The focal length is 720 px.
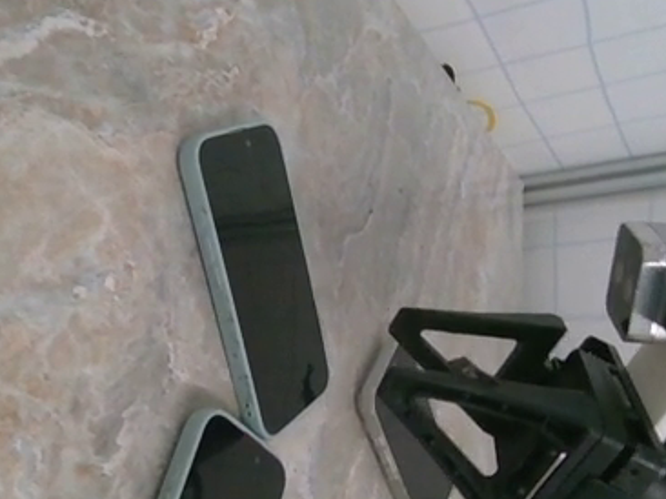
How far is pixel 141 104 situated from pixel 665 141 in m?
0.650

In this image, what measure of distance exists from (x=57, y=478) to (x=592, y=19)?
0.552 m

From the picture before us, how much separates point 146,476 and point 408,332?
145mm

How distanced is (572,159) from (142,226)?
0.651 m

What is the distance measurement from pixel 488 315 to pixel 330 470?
13.4 cm

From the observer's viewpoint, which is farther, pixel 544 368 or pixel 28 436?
pixel 544 368

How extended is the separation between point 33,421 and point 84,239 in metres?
0.071

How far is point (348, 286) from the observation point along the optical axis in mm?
448

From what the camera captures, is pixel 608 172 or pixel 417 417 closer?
pixel 417 417

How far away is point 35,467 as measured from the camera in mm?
231

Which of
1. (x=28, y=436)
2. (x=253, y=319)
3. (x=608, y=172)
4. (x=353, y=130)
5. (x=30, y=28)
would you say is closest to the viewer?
(x=28, y=436)

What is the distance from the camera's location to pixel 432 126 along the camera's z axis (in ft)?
1.980

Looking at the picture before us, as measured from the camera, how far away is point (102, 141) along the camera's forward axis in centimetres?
27.9

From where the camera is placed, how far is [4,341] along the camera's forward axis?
22.7 cm

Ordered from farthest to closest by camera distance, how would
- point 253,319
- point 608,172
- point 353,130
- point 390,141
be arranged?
point 608,172 → point 390,141 → point 353,130 → point 253,319

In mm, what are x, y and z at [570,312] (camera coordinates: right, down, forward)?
(264, 72, 835)

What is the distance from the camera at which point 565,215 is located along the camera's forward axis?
874 mm

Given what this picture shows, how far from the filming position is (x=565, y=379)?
327 mm

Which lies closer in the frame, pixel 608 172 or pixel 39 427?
pixel 39 427

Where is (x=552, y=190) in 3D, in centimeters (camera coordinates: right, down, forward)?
(24.9, -6.6, 86.5)

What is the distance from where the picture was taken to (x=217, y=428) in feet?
0.988

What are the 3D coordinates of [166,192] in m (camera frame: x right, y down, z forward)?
(-0.073, -0.025, 0.309)

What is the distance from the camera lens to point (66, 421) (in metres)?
0.245
